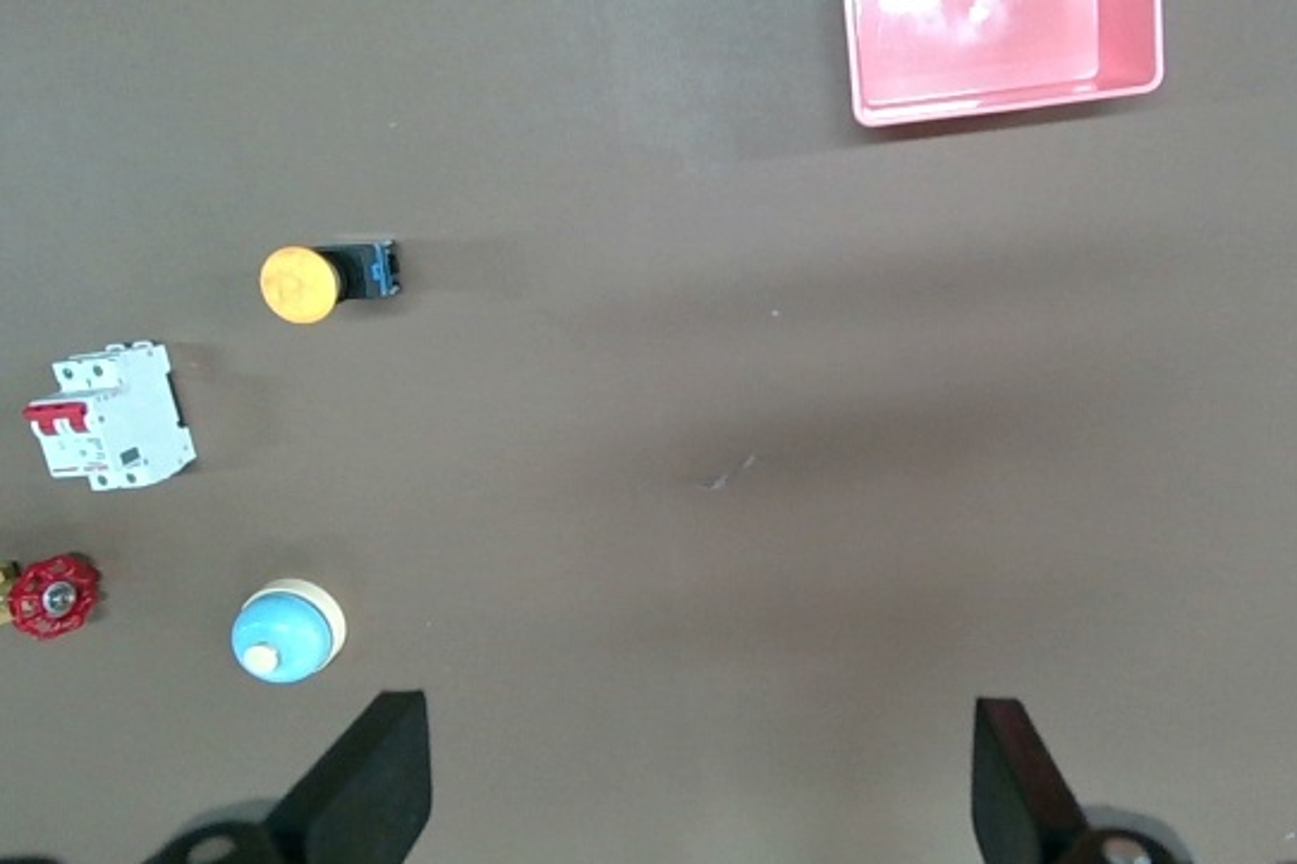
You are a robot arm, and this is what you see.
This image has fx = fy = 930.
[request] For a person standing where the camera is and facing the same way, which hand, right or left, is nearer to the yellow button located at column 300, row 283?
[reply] left
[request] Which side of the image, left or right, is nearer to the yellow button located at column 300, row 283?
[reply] left
